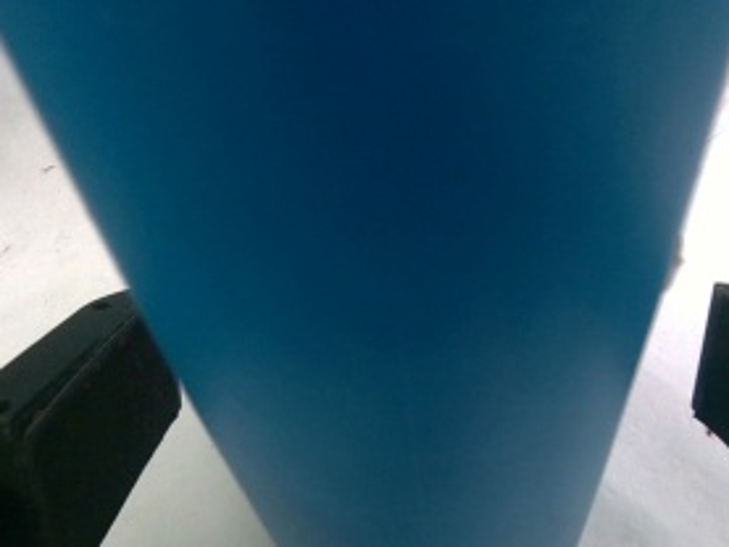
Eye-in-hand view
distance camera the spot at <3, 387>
The depth is 2.5 inches.
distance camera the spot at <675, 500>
The depth is 4.7 inches.
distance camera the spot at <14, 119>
The depth is 10.9 inches.
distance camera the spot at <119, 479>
The depth is 3.0 inches.
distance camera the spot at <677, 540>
The depth is 4.5 inches.
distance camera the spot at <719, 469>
The depth is 4.8 inches.
